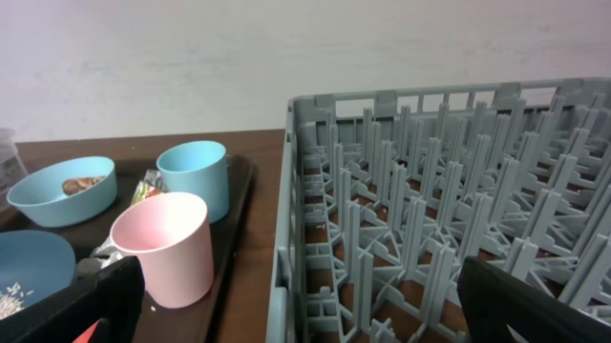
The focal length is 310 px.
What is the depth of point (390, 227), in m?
0.328
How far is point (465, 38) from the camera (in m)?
0.530
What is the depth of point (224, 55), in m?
0.560
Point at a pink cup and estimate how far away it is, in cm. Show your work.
Pixel: (159, 232)
Edge pixels: (143, 200), (206, 291)
Apparent size = √((206 − 143)² + (291 − 200)²) = 111 px
Physical size ≈ 10.0 cm
Distance from the camera = focal length × physical size / apparent size = 310 × 10.0 / 111 = 27.9 cm
